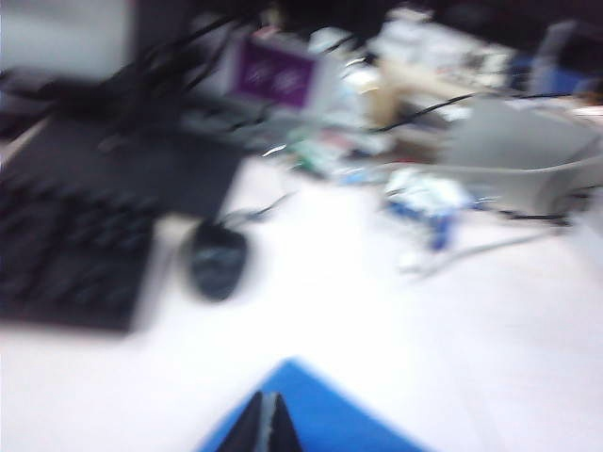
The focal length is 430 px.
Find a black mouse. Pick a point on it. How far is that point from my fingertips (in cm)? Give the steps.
Where the fingertips would meet: at (267, 398), depth ≈ 9.5 cm
Black mouse: at (219, 249), depth ≈ 38.4 cm
Forward = object depth − fingertip depth = 38.4 − 9.5 = 28.9 cm
Right of the fingertips ≈ -7.2 cm
Down from the fingertips ≈ -1.8 cm
Straight-line distance = √(forward² + right² + down²) = √(28.9² + (-7.2)² + (-1.8)²) = 29.8 cm
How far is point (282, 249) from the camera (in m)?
0.468
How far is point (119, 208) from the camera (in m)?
0.378
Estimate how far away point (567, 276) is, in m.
0.599
